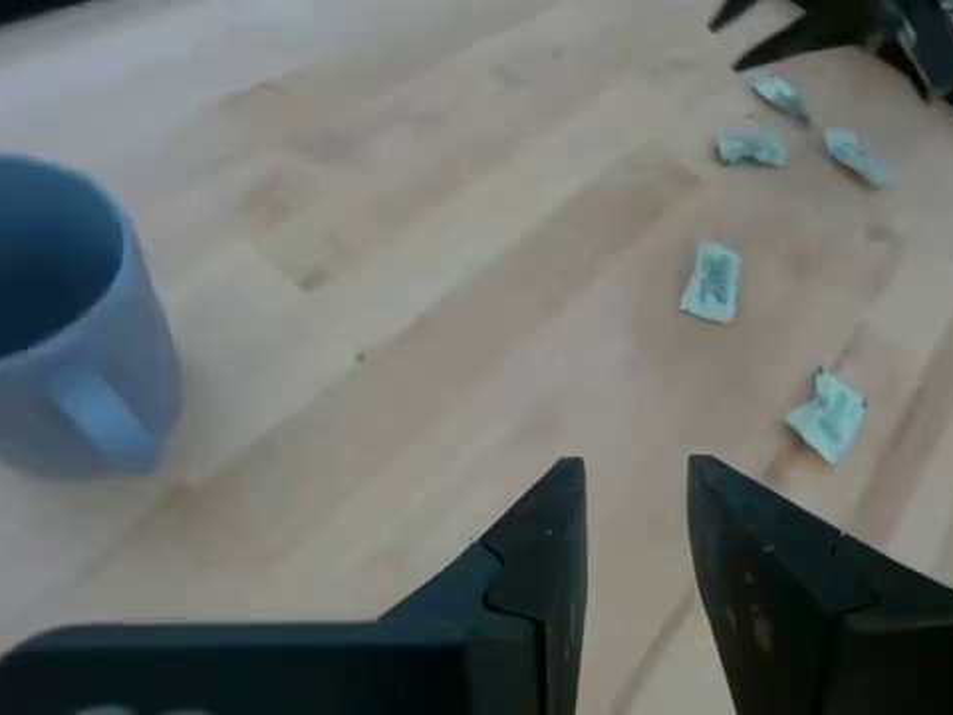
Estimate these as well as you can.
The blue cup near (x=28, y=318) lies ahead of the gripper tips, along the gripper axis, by 15.1 cm.
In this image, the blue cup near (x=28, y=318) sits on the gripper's left.
